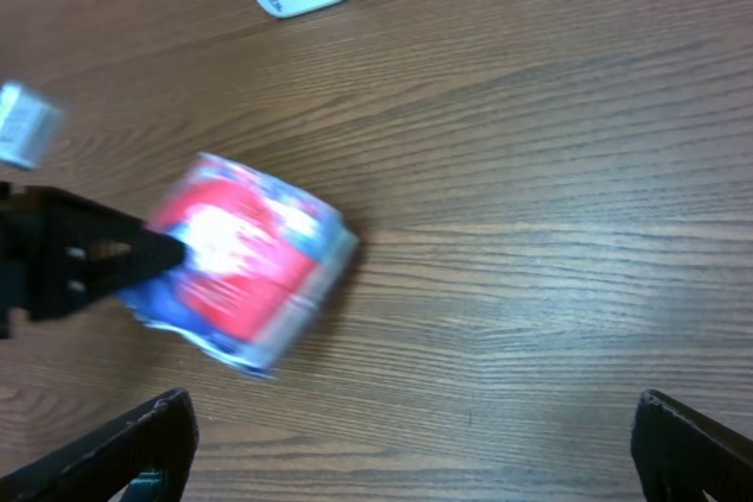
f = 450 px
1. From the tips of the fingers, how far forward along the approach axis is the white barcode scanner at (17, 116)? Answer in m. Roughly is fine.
0.17
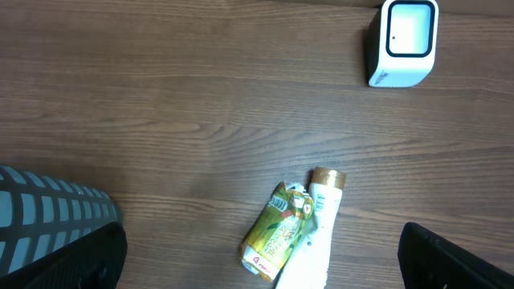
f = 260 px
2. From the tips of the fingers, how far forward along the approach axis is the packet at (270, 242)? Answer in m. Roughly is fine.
0.19
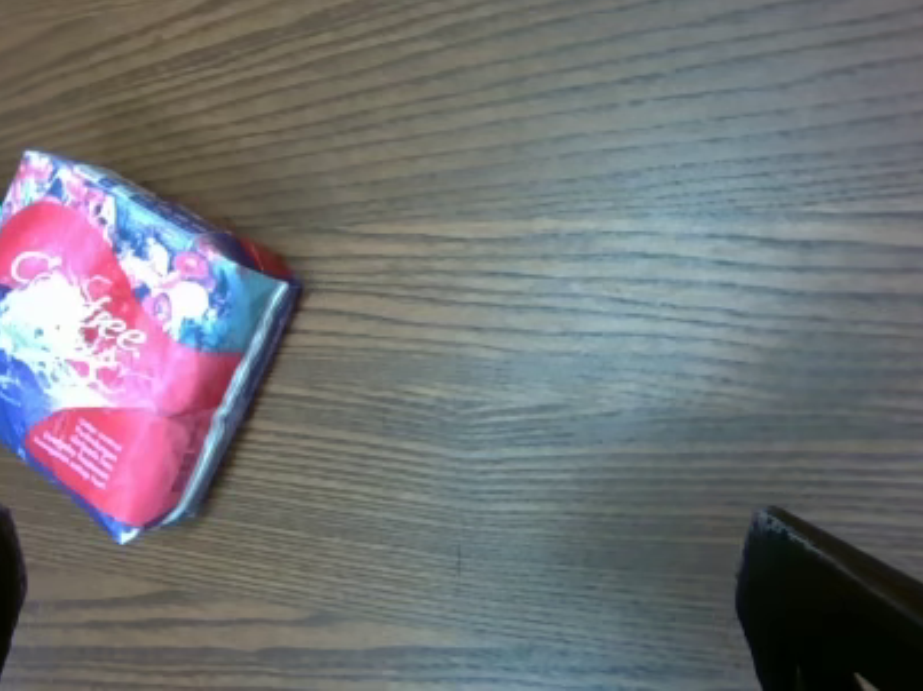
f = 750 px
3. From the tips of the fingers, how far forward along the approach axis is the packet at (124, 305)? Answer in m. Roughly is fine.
0.19
